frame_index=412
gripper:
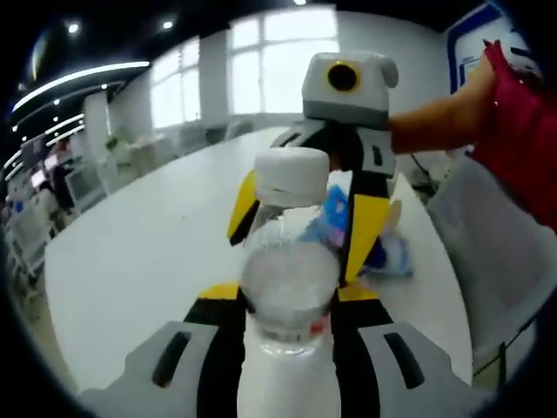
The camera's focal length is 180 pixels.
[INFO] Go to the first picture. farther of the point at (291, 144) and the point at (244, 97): The point at (244, 97).
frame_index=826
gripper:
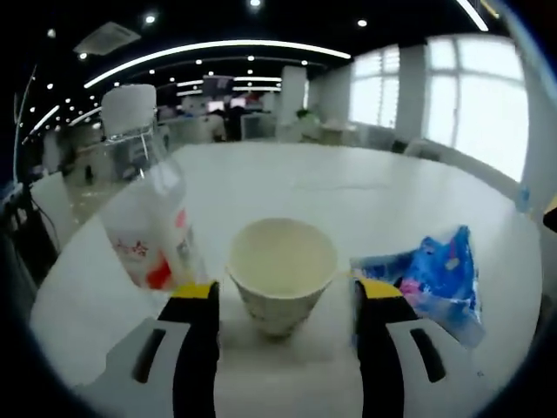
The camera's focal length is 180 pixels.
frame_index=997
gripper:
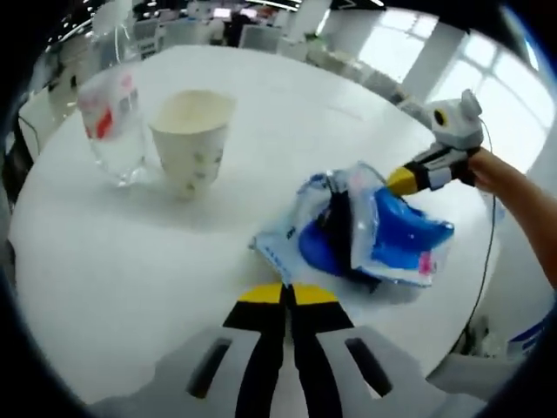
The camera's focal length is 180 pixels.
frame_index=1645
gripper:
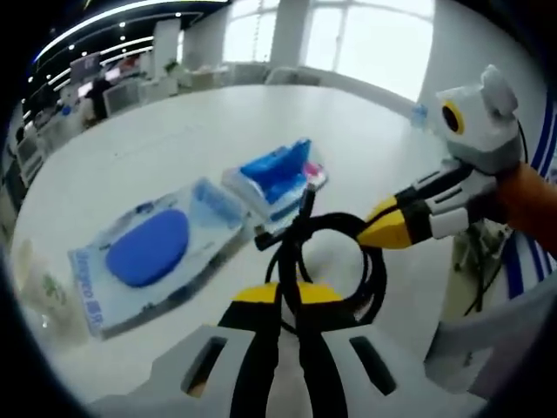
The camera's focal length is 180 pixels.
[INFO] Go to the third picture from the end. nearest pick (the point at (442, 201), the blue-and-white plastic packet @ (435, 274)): The blue-and-white plastic packet @ (435, 274).
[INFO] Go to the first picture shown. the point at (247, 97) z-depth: 248.1 centimetres.
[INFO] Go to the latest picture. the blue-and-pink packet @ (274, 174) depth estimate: 23.3 centimetres.
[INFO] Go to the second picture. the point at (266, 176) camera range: 46.0 centimetres.
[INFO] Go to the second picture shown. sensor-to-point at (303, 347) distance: 11.4 centimetres.
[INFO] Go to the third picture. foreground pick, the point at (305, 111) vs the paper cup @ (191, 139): The paper cup @ (191, 139).
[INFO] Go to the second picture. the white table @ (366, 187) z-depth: 43.5 centimetres.
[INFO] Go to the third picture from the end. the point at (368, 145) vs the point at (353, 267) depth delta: 205.9 centimetres.
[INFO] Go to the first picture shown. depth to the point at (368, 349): 4.3 centimetres.
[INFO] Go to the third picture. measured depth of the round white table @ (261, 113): 28.2 centimetres.
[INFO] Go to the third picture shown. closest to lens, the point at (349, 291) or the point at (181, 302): The point at (181, 302).
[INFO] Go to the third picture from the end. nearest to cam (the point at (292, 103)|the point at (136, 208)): The point at (136, 208).
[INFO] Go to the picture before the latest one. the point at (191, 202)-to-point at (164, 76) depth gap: 14.3 centimetres.
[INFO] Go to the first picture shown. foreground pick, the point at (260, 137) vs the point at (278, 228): The point at (278, 228).
